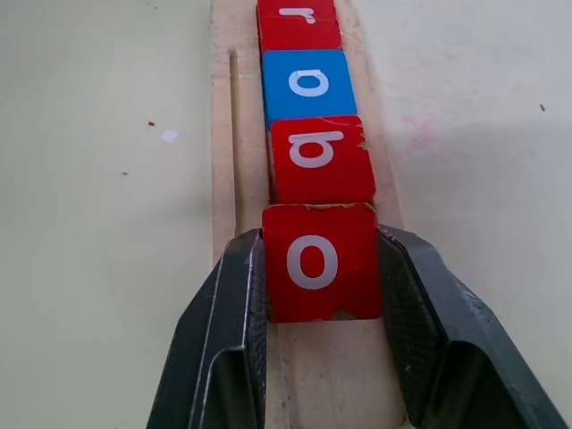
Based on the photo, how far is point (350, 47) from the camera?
13.5 centimetres

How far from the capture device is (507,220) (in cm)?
11.1

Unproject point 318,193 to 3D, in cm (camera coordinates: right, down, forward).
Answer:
(1.1, -0.6, 10.5)

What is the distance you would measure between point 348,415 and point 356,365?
12mm

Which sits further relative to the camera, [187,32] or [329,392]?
[187,32]

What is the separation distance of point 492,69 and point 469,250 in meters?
0.08

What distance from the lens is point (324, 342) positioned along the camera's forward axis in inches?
3.77

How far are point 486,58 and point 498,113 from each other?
27 mm

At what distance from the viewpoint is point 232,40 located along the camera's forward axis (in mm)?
136

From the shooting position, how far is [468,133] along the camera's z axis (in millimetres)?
123

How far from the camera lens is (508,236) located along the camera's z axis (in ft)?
0.36

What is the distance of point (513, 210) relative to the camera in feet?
0.37

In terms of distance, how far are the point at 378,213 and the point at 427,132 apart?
0.04 m

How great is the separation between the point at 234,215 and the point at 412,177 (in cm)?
5.9

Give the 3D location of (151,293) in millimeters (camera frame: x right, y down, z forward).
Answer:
(-37, 23, 101)

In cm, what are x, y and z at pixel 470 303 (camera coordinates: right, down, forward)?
(3.4, 1.6, 6.3)

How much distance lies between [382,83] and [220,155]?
0.218ft

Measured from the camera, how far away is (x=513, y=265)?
0.10 meters

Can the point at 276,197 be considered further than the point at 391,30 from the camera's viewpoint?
No

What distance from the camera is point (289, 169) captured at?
10.7cm
